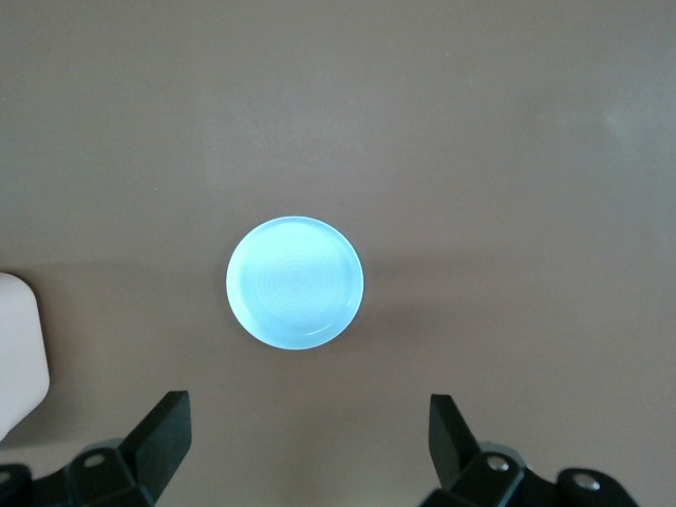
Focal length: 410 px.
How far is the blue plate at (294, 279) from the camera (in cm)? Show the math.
Real size ≈ 18.4 cm
Opposite edges: (226, 283), (362, 283)
Size in pixels = 362 - 226 = 136 px
Depth = focal length * real size / size in pixels = 410 * 18.4 / 136 = 55.5 cm
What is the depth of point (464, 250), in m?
0.581
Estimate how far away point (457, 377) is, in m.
0.608
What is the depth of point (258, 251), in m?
0.560
